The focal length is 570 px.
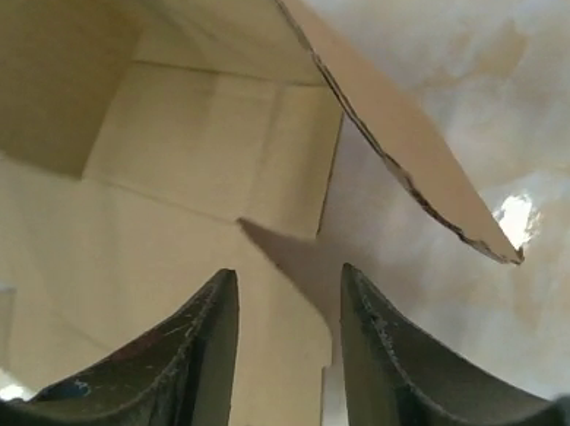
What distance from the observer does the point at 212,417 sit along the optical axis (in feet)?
0.34

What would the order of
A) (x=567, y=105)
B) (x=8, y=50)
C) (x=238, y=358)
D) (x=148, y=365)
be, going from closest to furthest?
(x=148, y=365), (x=8, y=50), (x=567, y=105), (x=238, y=358)

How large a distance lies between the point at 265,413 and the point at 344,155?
110 mm

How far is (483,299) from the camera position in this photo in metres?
0.20

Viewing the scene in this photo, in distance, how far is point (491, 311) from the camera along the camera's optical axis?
195 mm

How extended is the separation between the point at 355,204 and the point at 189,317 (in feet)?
0.41

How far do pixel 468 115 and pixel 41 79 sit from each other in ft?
0.46

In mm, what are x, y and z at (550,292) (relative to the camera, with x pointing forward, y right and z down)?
(185, 87, 26)

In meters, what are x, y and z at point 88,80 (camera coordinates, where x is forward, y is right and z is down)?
(0.133, -0.045, -0.031)

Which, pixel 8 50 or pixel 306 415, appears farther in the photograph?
pixel 306 415

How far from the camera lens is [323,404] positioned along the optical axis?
22.5 centimetres

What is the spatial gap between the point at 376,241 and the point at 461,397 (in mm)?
147

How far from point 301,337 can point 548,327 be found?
0.09m

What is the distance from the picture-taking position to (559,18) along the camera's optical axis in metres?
0.18

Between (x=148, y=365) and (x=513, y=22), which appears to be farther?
(x=513, y=22)

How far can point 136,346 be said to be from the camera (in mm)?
95

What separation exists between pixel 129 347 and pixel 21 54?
0.222ft

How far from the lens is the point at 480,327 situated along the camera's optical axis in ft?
0.65

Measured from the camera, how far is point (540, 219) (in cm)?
18.7

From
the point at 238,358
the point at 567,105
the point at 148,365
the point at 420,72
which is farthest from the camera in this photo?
the point at 238,358

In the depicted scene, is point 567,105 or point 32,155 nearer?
point 32,155

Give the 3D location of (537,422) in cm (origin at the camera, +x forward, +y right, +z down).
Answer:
(3.8, 1.7, 1.4)

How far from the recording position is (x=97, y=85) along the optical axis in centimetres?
13.5
